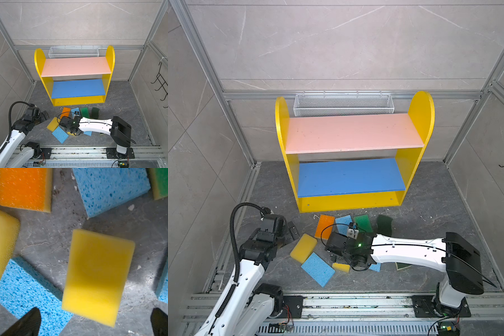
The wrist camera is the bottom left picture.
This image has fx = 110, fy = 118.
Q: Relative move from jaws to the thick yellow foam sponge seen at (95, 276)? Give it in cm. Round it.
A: right by 0 centimetres, up by 0 centimetres, forward by 4 centimetres
